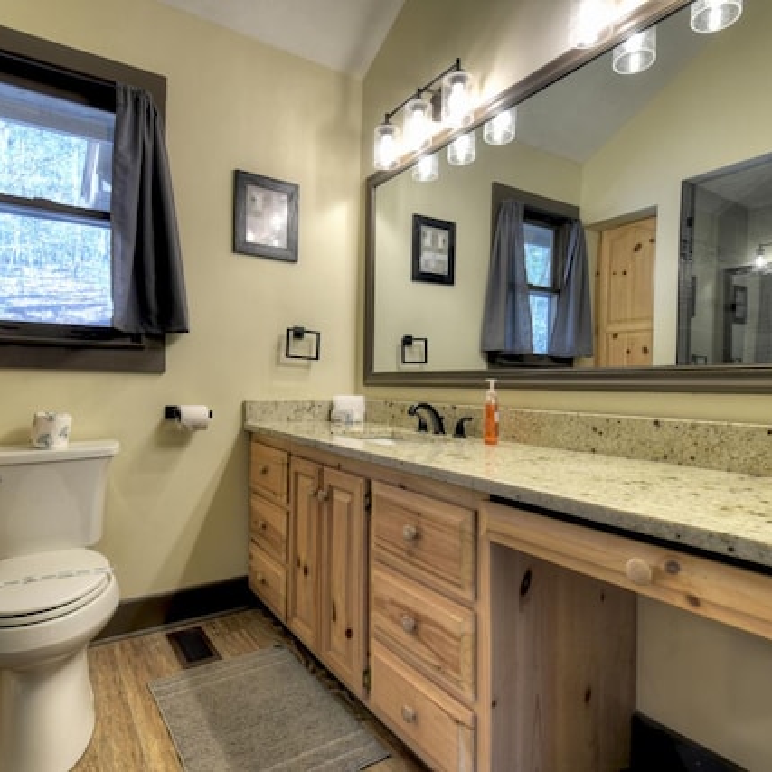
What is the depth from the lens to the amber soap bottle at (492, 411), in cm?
162.3
